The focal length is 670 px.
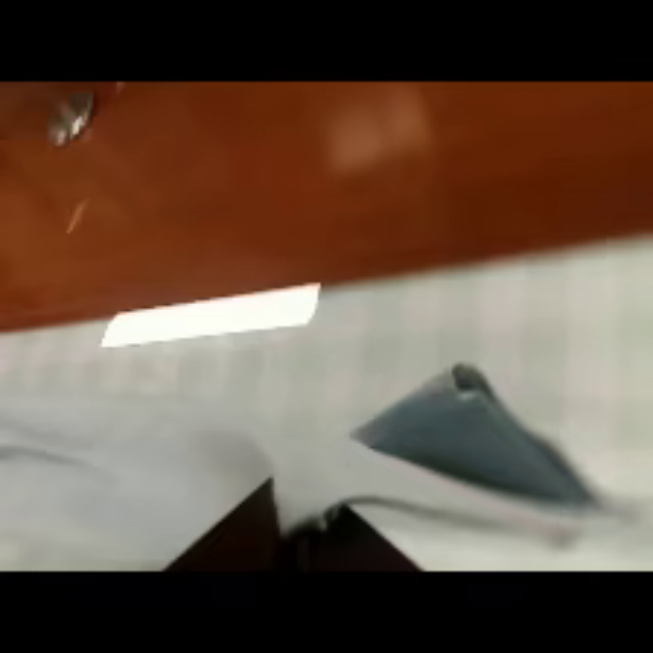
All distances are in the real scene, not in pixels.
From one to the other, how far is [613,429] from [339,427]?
0.776 feet

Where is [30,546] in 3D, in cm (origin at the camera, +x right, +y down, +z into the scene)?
(-29.0, 21.1, 76.6)

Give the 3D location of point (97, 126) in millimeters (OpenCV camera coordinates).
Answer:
(-581, -739, 2093)

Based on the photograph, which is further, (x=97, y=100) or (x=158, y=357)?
(x=97, y=100)

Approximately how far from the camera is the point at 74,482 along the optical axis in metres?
0.774

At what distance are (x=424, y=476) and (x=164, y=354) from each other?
1.145 feet

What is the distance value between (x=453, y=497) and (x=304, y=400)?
17.8 cm

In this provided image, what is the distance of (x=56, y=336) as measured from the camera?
89.5cm

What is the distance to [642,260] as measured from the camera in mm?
555

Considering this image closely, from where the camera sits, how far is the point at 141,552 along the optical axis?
0.695 metres

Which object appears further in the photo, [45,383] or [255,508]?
[45,383]

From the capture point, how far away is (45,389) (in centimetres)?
86.1

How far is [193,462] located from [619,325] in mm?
426

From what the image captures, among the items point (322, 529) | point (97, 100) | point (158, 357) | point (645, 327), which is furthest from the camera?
point (97, 100)

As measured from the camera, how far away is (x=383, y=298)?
66.9 centimetres

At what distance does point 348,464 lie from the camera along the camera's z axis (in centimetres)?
62.5

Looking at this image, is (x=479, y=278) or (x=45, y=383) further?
(x=45, y=383)

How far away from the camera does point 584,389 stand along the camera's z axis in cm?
54.9

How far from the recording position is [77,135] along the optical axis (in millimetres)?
2121

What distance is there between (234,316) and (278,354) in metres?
0.084

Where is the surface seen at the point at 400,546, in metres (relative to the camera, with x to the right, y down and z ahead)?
(0.101, 0.159, 0.576)

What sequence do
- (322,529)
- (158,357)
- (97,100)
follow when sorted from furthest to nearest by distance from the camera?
(97,100)
(158,357)
(322,529)

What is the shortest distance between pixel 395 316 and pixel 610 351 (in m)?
0.195
